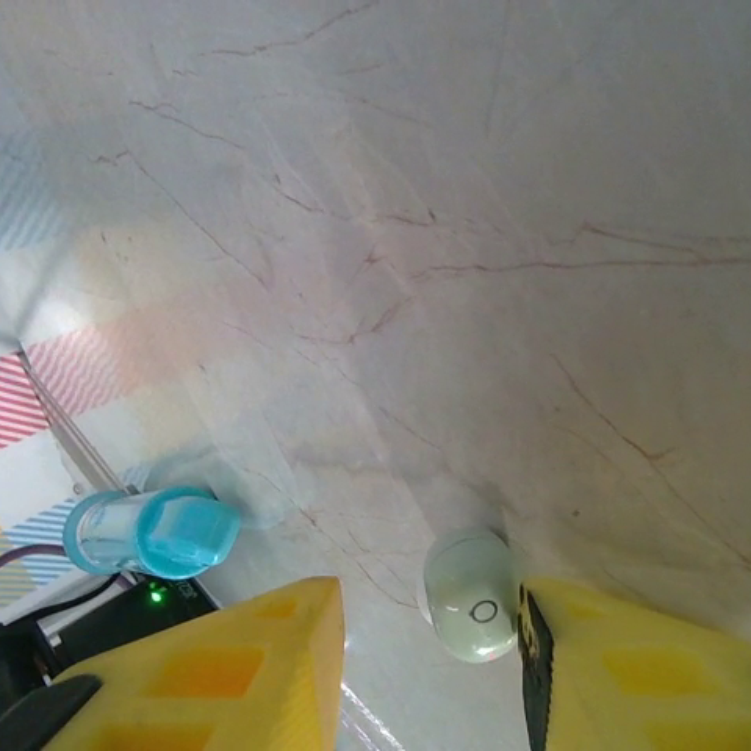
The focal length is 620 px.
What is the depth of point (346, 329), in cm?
10.8
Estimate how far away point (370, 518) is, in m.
0.13
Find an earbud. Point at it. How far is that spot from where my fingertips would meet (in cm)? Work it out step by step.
Where the fingertips would meet: pixel (429, 609), depth ≈ 9.3 cm
Earbud: pixel (473, 596), depth ≈ 9.3 cm
Forward = object depth - fingertip depth = 9.3 - 9.3 = 0.0 cm
Right of the fingertips ≈ 0.7 cm
Down from the fingertips ≈ -0.2 cm
Straight-line distance = √(forward² + right² + down²) = √(0.0² + 0.7² + (-0.2)²) = 0.7 cm
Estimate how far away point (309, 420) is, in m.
0.14
